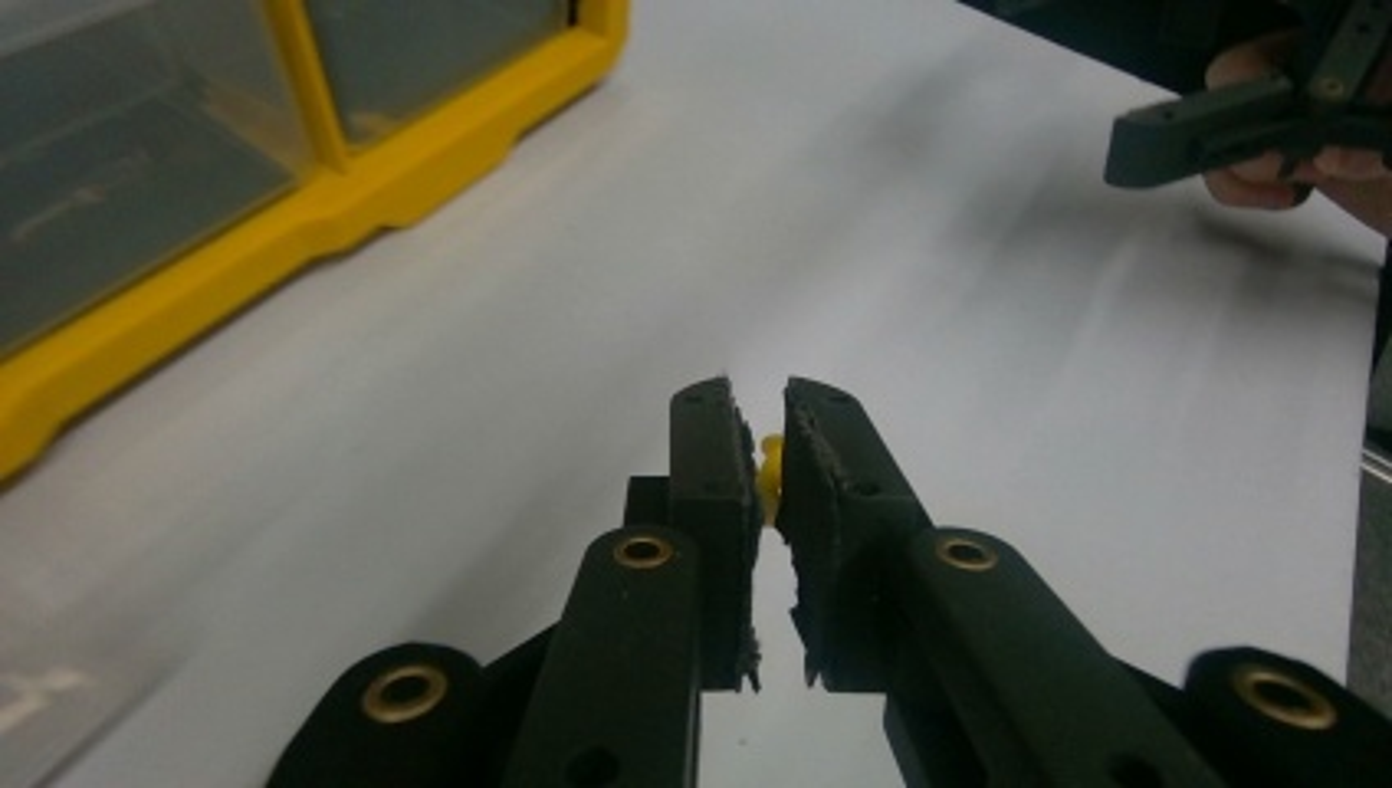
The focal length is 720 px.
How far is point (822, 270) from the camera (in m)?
0.26
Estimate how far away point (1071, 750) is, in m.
0.05
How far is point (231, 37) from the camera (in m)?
0.17
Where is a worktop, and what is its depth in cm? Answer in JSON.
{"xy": [1016, 379], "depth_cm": 24.4}
